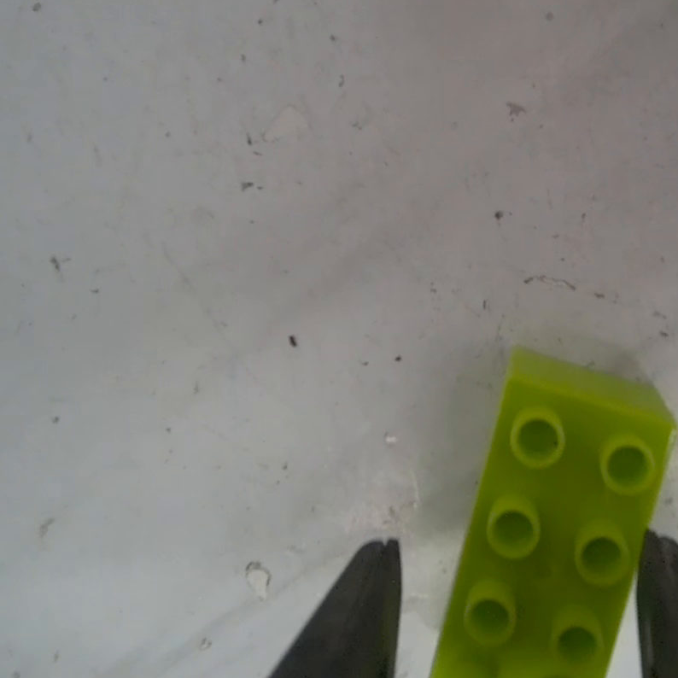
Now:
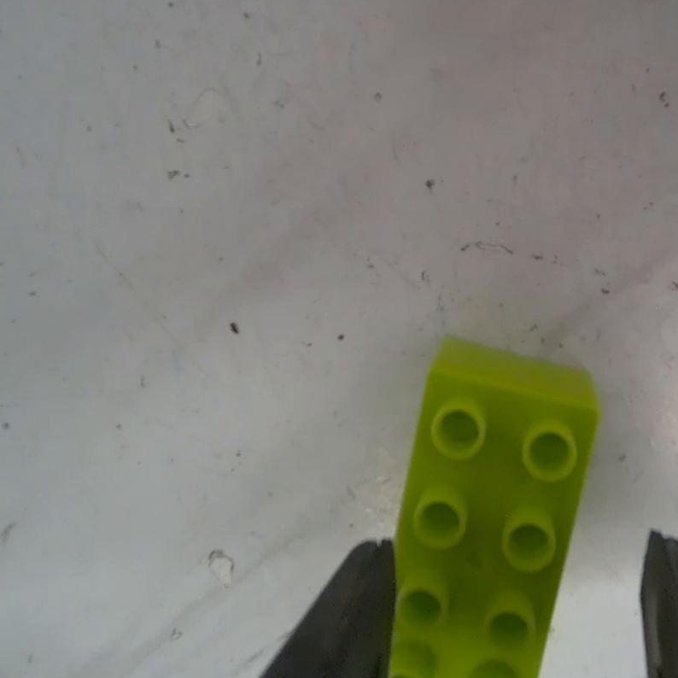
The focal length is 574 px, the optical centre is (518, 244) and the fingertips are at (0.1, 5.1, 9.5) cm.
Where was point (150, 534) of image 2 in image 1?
[189, 540]
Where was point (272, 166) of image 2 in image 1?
[345, 185]
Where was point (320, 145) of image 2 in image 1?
[394, 168]
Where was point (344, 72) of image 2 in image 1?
[424, 99]
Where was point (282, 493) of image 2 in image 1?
[325, 509]
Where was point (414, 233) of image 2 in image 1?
[480, 262]
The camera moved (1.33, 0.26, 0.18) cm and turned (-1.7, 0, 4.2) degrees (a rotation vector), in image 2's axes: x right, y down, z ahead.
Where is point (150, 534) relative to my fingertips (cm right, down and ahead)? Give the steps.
Same point in image 1: (189, 540)
Lens distortion: small
Without the rotation = (189, 540) rotated by (1.7, 0, -4.2) degrees = (216, 542)
Disparity in x = 216 - 150 = 66 px
Pixels from centre = 216 - 518 = -302 px
Depth = (focal length * move right - pixels from centre * move ahead) / disparity = (574 * 1.33 - (-302) * 0.18) / 66 = (763.42 - (-54.36)) / 66 = 817.78 / 66 = 12.4 cm
Right of the camera: about -7.9 cm
Down from the camera: about 5.9 cm
From the fingertips = (right, down, depth) - fingertips = (-7.9, 5.9, 12.4) - (0.1, 5.1, 9.5) = (-8.0, 0.8, 2.9) cm
Between the fingers? no
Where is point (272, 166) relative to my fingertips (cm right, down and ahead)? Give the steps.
Same point in image 1: (345, 185)
Lens distortion: small
Without the rotation = (345, 185) rotated by (1.7, 0, -4.2) degrees = (340, 181)
Disparity in x = 340 - 272 = 68 px
Pixels from centre = 340 - 518 = -178 px
Depth = (focal length * move right - pixels from centre * move ahead) / disparity = (574 * 1.33 - (-178) * 0.18) / 68 = (763.42 - (-32.04)) / 68 = 795.46 / 68 = 11.7 cm
Right of the camera = (x - centre x) * depth / focal length = (272 - 518) * 11.7 / 574 = -5.0 cm
Down from the camera = (y - centre y) * depth / focal length = (166 - 244) * 11.7 / 574 = -1.6 cm
From the fingertips = (right, down, depth) - fingertips = (-5.0, -1.6, 11.7) - (0.1, 5.1, 9.5) = (-5.1, -6.7, 2.2) cm
Between the fingers? no
